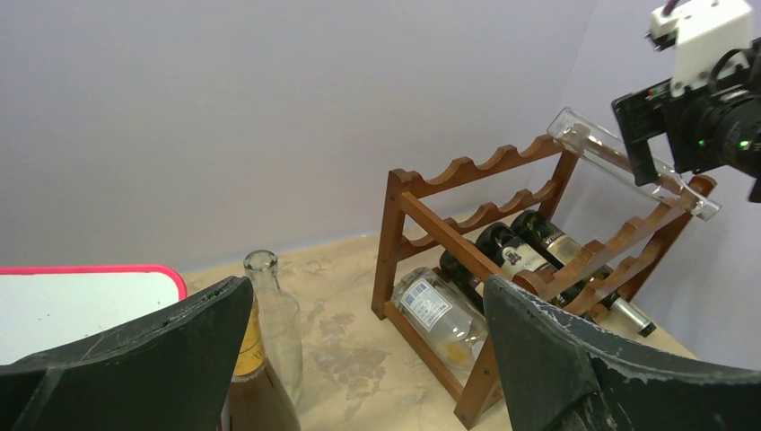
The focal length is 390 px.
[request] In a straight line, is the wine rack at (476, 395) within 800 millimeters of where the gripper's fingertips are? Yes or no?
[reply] Yes.
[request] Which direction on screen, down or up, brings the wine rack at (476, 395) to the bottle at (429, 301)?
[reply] Up.
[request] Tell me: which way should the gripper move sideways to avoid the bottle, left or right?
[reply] Left.
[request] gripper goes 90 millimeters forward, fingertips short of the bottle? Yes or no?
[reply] Yes.
